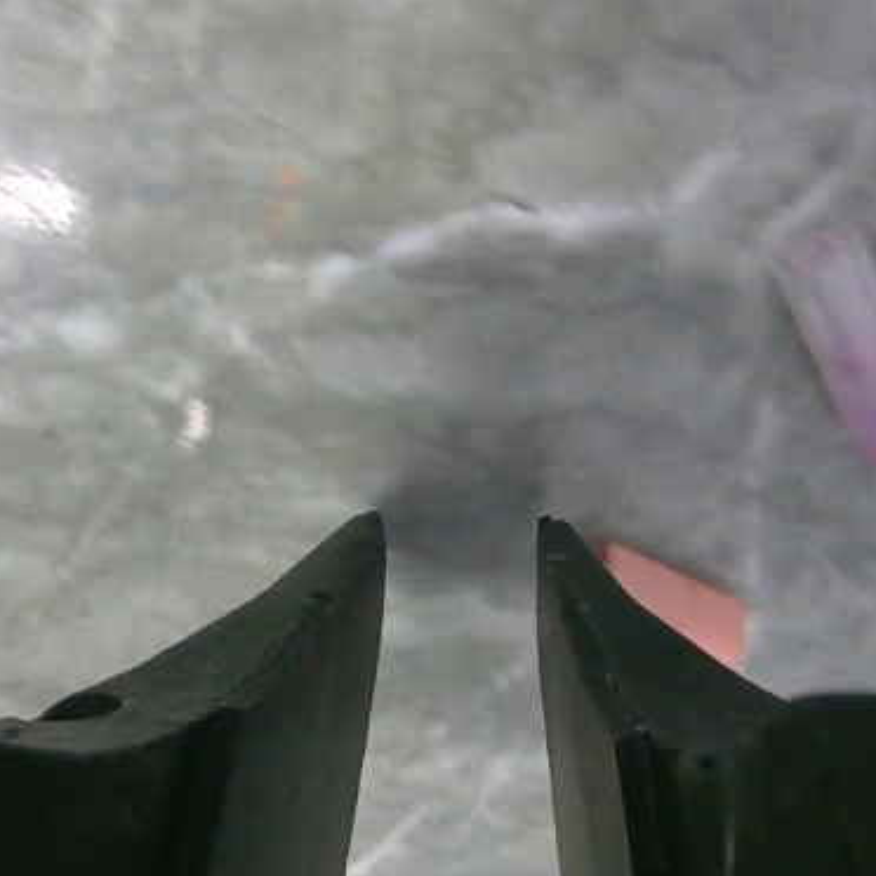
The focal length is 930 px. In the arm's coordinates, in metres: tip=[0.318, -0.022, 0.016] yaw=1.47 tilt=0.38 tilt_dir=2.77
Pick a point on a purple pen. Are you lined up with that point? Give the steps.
Purple pen: at (830, 276)
Spot straight below the gripper: (453, 515)
Offset right in the picture ~ 0.056 m
Offset up in the picture ~ 0.042 m
Picture right, in the arm's axes = (cos(yaw), sin(yaw)) = (cos(1.47), sin(1.47)) = (0.101, 0.995)
Picture up, in the arm's axes = (-sin(yaw), cos(yaw)) = (-0.995, 0.101)
Move = offset right * picture right + offset up * picture up = 0.056 * (0.101, 0.995) + 0.042 * (-0.995, 0.101) = (-0.036, 0.060) m
Target = tip + move = (0.318, -0.022) + (-0.036, 0.060) = (0.282, 0.038) m
Distance to move = sqrt((-0.036)**2 + 0.060**2) = 0.070 m
Lined up (within 0.02 m)? 0.070 >= 0.02, so no
